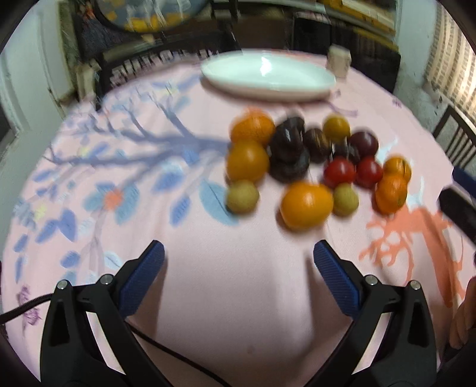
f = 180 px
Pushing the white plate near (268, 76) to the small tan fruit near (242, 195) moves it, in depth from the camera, closer
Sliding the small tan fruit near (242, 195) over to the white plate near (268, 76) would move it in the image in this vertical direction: up.
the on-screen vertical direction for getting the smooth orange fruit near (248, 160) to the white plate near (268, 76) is up
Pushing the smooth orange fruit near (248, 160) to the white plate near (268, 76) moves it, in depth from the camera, farther
